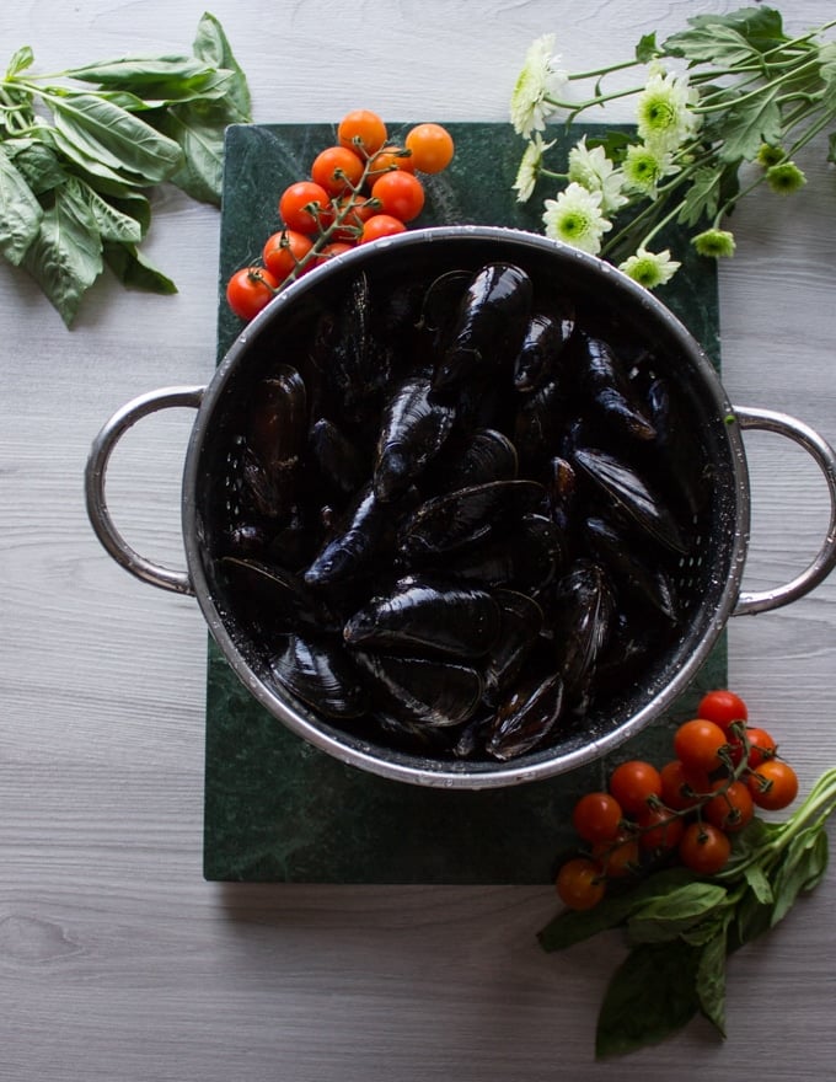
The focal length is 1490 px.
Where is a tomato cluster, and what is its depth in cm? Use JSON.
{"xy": [679, 803], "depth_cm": 63.1}
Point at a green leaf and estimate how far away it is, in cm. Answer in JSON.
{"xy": [609, 910], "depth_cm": 63.0}
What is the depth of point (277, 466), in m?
0.582
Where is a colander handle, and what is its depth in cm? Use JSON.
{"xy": [100, 473], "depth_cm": 56.9}
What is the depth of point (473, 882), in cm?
64.0
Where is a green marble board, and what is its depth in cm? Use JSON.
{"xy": [303, 781], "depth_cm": 64.1}
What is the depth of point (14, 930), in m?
0.669
